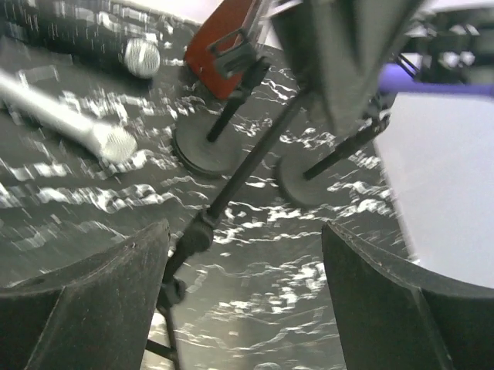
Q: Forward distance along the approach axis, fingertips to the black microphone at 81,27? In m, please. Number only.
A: 0.373
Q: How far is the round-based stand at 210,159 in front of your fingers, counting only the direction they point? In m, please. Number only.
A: 0.248
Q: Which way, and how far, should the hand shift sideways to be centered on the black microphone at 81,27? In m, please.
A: 0.238 left
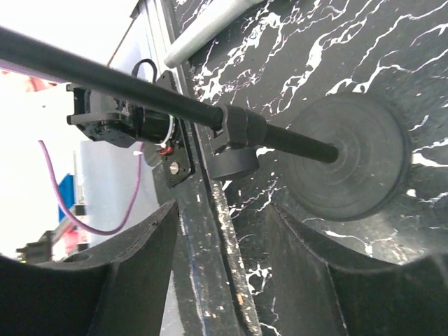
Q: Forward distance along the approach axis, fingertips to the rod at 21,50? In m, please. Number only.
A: 0.008
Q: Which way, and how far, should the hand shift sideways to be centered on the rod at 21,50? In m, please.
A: 0.067 left
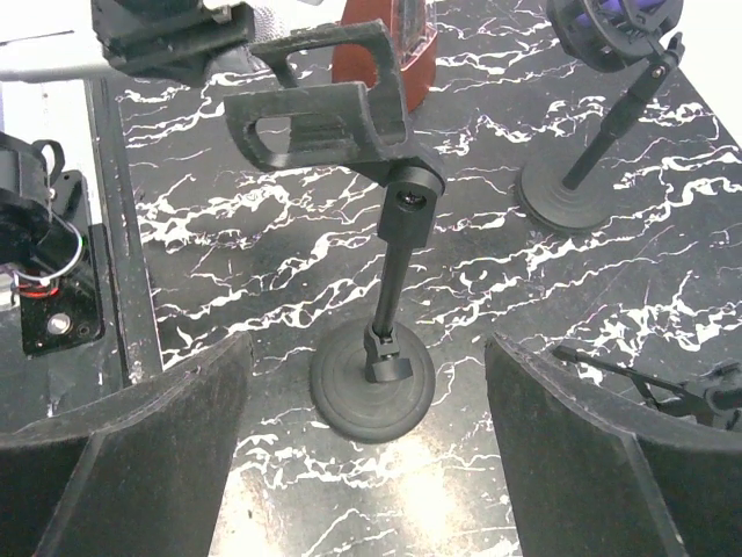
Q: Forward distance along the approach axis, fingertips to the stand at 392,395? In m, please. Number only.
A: 0.112
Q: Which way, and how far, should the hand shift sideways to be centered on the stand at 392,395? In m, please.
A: 0.020 right
